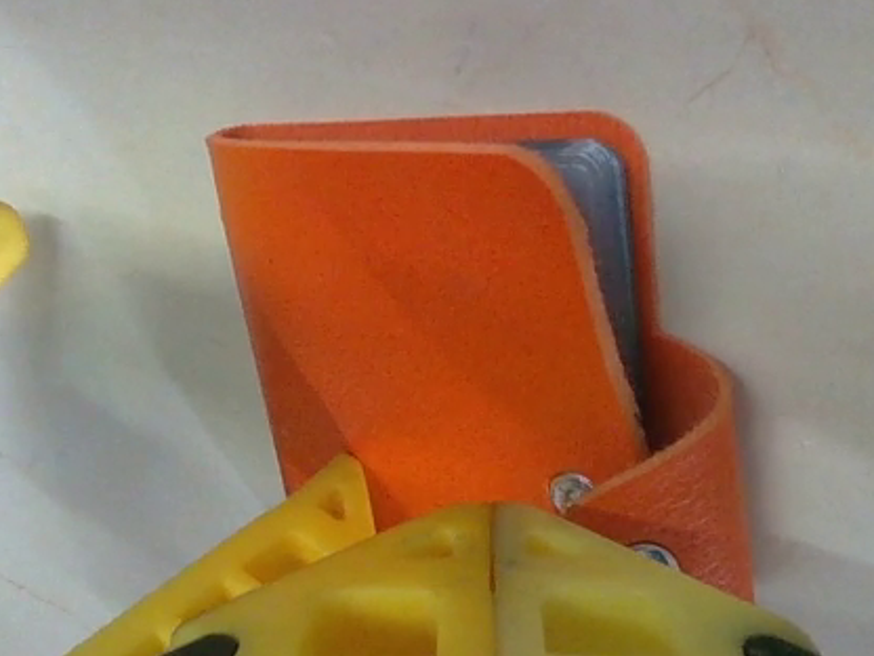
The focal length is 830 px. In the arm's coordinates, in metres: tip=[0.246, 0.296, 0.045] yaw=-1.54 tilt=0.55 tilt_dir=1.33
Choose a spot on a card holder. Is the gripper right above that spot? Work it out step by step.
Card holder: at (429, 322)
Where the gripper would land: (568, 458)
Gap right in the picture ~ -0.022 m
Gap up in the picture ~ 0.016 m
Picture right, in the arm's axes = (cos(yaw), sin(yaw)) = (cos(-1.54), sin(-1.54)) = (0.031, -1.000)
Picture up, in the arm's axes = (-sin(yaw), cos(yaw)) = (1.000, 0.031)
Move = gap right * picture right + gap up * picture up = -0.022 * (0.031, -1.000) + 0.016 * (1.000, 0.031) = (0.015, 0.022) m
Target = tip + move = (0.246, 0.296) + (0.015, 0.022) = (0.261, 0.318) m
Length of the move = sqrt(0.015**2 + 0.022**2) = 0.027 m
Lined up (within 0.02 m)? 0.027 >= 0.02, so no
